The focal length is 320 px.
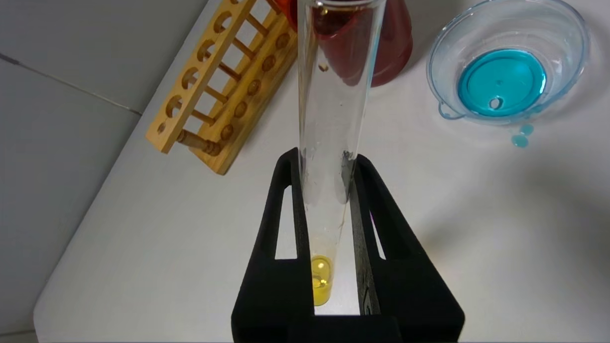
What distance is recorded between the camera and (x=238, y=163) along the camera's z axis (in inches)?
14.11

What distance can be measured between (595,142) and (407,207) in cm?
12.5

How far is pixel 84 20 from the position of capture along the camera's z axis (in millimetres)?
387

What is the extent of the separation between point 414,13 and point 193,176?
0.296 metres

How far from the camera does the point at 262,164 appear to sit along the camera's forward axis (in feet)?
1.115

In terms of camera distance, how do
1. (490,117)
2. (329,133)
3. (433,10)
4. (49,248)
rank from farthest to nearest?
1. (49,248)
2. (433,10)
3. (490,117)
4. (329,133)

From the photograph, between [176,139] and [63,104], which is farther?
[63,104]

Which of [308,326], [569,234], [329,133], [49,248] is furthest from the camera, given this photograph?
[49,248]

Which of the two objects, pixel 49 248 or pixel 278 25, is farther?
pixel 49 248

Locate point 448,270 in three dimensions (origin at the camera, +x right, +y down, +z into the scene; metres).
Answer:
(0.102, 0.071, 0.229)

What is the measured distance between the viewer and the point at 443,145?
0.252 meters

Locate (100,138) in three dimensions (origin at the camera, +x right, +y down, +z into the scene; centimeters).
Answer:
(-30.4, -4.9, 47.0)

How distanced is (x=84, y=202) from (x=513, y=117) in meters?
0.571

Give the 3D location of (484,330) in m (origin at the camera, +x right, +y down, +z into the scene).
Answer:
(0.118, 0.104, 0.211)

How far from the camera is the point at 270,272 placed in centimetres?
7.7

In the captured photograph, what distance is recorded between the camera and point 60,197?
0.469 metres

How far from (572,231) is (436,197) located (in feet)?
0.269

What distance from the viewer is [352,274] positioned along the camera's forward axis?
26.3cm

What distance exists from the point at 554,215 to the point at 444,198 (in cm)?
6.6

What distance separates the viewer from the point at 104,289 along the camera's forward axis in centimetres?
43.1

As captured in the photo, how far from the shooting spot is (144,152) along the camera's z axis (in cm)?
46.0

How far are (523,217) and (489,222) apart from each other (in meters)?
0.020

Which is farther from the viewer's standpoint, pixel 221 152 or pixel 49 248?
pixel 49 248
